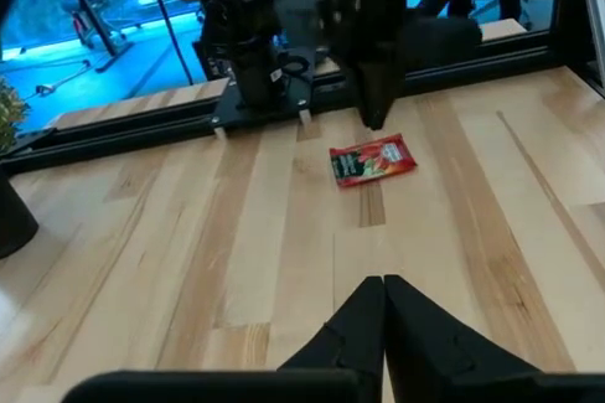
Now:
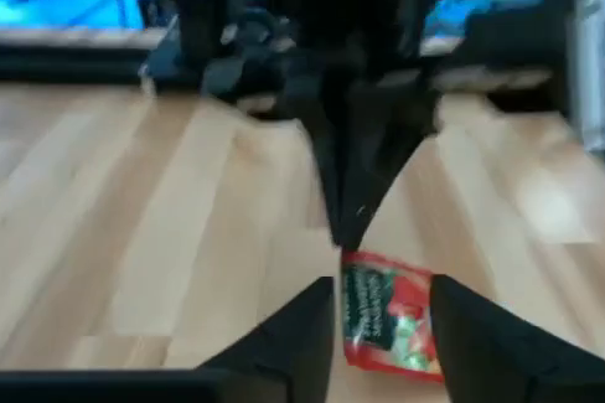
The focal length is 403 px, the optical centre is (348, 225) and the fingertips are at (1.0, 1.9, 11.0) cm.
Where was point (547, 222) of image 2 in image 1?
[573, 186]
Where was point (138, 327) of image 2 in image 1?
[246, 319]
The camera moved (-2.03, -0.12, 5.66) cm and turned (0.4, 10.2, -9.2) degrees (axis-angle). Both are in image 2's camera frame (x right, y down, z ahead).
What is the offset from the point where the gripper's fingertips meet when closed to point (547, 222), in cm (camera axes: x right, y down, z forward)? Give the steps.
Same point in image 1: (573, 186)
Lens distortion: small
Corrected for the turn = (573, 186) rotated by (-0.4, -10.2, 9.2) degrees = (490, 220)
Disparity in x = 490 − 547 = -57 px
Pixels from centre = 490 − 348 = 142 px
Depth = (focal length × move right − pixels from centre × move ahead) / disparity = (403 × (-2.03) − 142 × 5.66) / (-57) = (-818.09 − 803.72) / (-57) = -1621.81 / (-57) = 28.5 cm
Right of the camera = (x − centre x) × depth / focal length = (547 − 348) × 28.5 / 403 = 14.1 cm
Down from the camera = (y − centre y) × depth / focal length = (222 − 225) × 28.5 / 403 = -0.2 cm
Offset = (right, down, depth) − fingertips = (14.1, -0.2, 28.5) − (1.0, 1.9, 11.0) = (13.1, -2.1, 17.5) cm
Would closing now pinch that exact spot? no
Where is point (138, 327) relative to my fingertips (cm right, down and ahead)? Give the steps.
Same point in image 1: (246, 319)
Lens distortion: small, but the parallax is too slight for a reliable depth
Depth ≈ 20.5 cm
Right of the camera ≈ -10.8 cm
Down from the camera ≈ 5.3 cm
Offset = (right, down, depth) − fingertips = (-10.8, 5.3, 20.5) − (1.0, 1.9, 11.0) = (-11.8, 3.4, 9.5) cm
Would closing now pinch that exact spot? no
